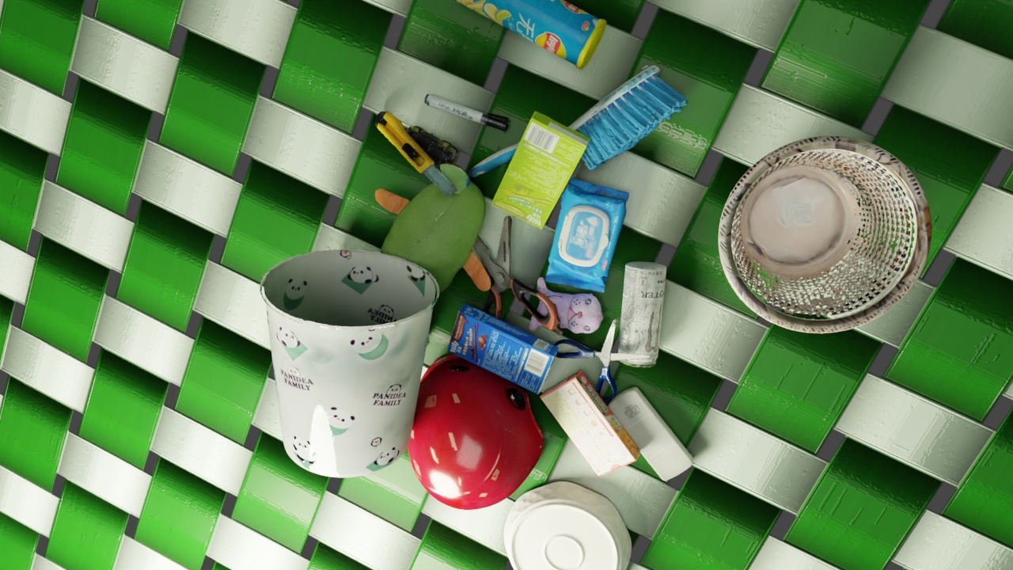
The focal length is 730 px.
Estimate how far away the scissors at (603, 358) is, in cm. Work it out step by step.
Edge pixels: (556, 342), (616, 395)
Physical span across the view ≈ 11.8 cm
Span in pixels = √((616 − 556)² + (395 − 342)²) = 80 px
Depth = focal length × physical span / span in pixels = 730 × 11.8 / 80 = 107.7 cm
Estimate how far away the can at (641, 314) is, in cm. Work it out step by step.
Edge pixels: (646, 261), (635, 366)
Physical span across the view ≈ 15.2 cm
Span in pixels = √((646 − 635)² + (366 − 261)²) = 106 px
Depth = focal length × physical span / span in pixels = 730 × 15.2 / 106 = 104.7 cm
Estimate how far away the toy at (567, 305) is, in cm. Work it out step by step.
Edge pixels: (537, 306), (603, 317)
Physical span across the view ≈ 10.0 cm
Span in pixels = √((603 − 537)² + (317 − 306)²) = 67 px
Depth = focal length × physical span / span in pixels = 730 × 10.0 / 67 = 109.0 cm
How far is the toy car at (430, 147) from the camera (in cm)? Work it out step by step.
Edge pixels: (406, 130), (457, 157)
Physical span across the view ≈ 8.6 cm
Span in pixels = √((457 − 406)² + (157 − 130)²) = 58 px
Depth = focal length × physical span / span in pixels = 730 × 8.6 / 58 = 108.2 cm
